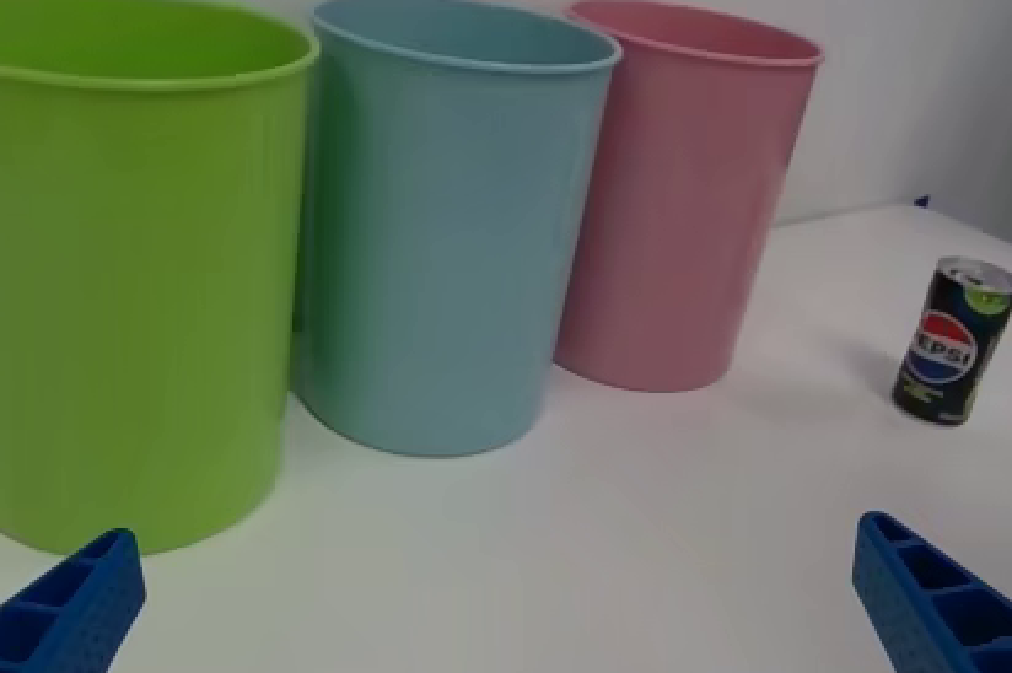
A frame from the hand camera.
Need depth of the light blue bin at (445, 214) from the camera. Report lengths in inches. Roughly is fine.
About 18 inches
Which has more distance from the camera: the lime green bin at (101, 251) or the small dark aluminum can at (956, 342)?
The small dark aluminum can
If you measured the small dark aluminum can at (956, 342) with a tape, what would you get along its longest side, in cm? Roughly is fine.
About 11 centimetres
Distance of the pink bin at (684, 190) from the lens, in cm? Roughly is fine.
About 57 centimetres
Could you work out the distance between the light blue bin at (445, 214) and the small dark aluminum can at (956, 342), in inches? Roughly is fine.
About 14 inches
